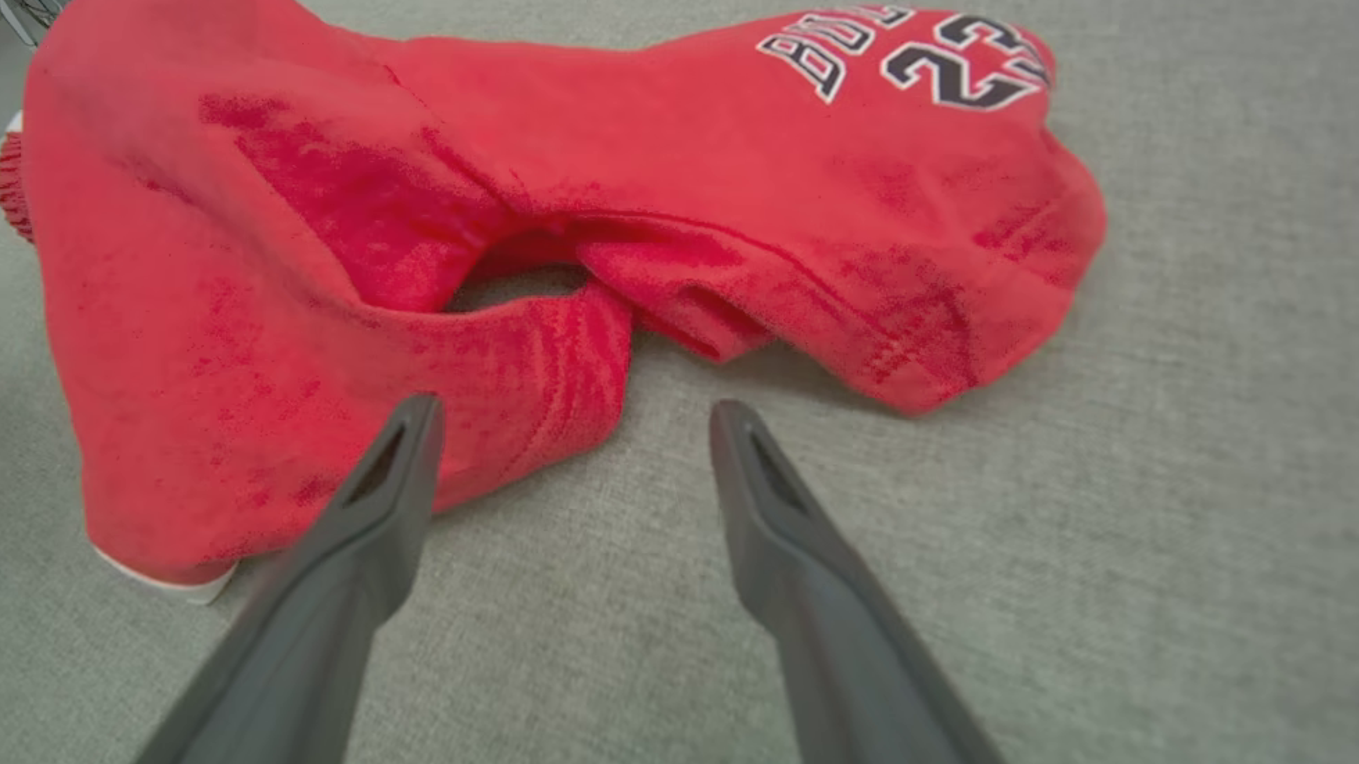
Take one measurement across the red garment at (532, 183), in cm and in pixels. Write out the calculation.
Real size ≈ 22.7 cm
Edges: (46, 298), (1051, 62)
Size in the image = √((1051 - 46)² + (298 - 62)²) = 1032 px
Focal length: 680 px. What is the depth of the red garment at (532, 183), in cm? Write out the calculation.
Depth = focal length × real size / size in the image = 680 × 22.7 / 1032 = 15.0 cm
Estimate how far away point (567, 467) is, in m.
0.153
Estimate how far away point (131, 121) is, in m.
0.138
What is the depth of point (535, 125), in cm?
15.4
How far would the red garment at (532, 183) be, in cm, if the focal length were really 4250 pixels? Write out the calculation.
Depth = focal length × real size / size in the image = 4250 × 22.7 / 1032 = 93.5 cm
